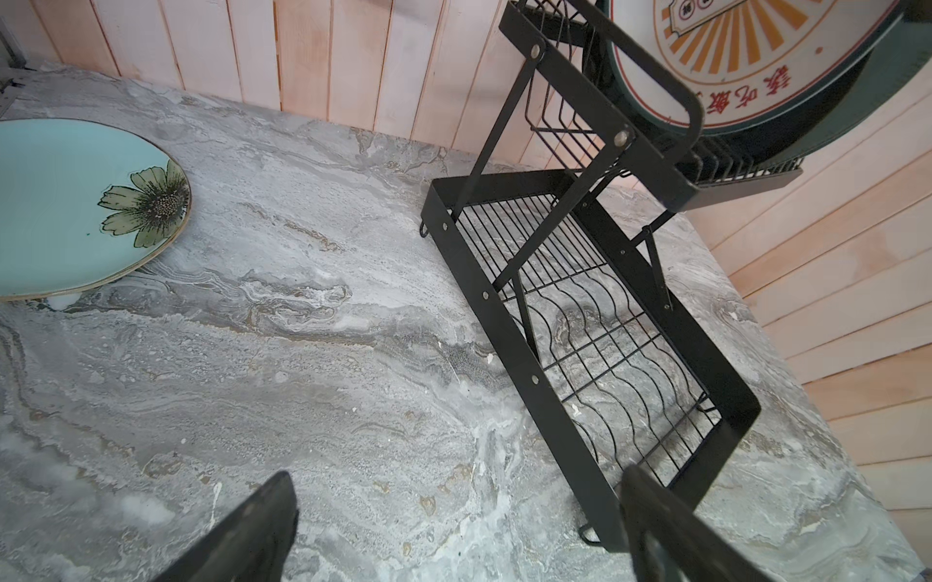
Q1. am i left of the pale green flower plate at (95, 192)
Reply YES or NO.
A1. NO.

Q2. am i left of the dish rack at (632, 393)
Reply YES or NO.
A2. YES.

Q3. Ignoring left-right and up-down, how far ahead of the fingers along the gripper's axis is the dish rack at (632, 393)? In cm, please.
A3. ~27.2cm.

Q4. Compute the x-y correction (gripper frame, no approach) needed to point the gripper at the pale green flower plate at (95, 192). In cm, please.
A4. Left 34.3cm, up 3.4cm.

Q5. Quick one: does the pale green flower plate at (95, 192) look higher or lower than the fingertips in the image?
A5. Higher.

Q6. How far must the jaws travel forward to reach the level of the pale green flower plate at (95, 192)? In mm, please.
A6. ~267mm.

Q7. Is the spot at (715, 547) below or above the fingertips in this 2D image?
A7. Below.

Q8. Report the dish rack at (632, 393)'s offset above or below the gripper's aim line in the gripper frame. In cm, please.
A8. Down 21.0cm.

